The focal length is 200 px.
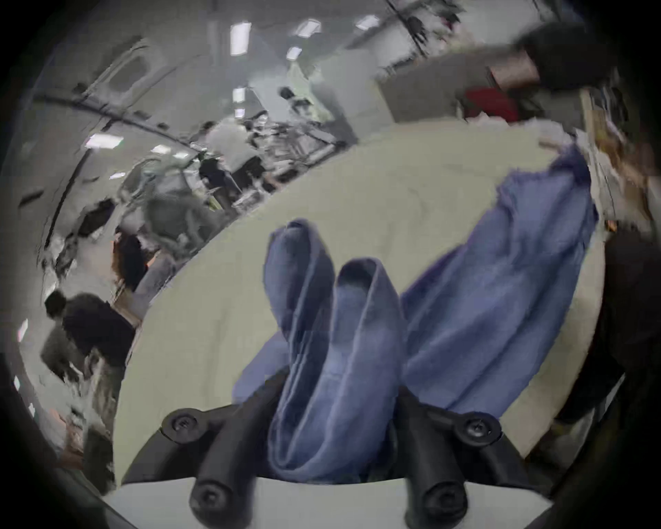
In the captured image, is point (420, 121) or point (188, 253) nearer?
point (420, 121)

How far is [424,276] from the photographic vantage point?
183 mm

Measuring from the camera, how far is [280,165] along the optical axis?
353.9 cm

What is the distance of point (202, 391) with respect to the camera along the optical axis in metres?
0.214

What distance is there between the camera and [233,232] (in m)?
0.777

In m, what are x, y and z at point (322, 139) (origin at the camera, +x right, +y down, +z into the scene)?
(-0.126, -1.940, 2.626)

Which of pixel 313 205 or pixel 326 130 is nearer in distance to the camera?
pixel 313 205

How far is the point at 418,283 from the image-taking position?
181 mm

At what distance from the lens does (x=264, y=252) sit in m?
0.442

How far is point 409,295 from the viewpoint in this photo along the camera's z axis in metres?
0.177

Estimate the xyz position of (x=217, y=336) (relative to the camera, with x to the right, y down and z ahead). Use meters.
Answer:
(-0.201, 0.127, 0.295)

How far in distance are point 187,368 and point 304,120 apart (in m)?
3.019

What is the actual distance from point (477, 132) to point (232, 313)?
2.787 ft

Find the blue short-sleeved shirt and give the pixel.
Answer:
(338,375)

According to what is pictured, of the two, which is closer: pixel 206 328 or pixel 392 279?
pixel 392 279

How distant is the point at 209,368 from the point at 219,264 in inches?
15.74

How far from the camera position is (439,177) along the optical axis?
33.0 centimetres

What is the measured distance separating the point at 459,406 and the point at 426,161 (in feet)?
1.642
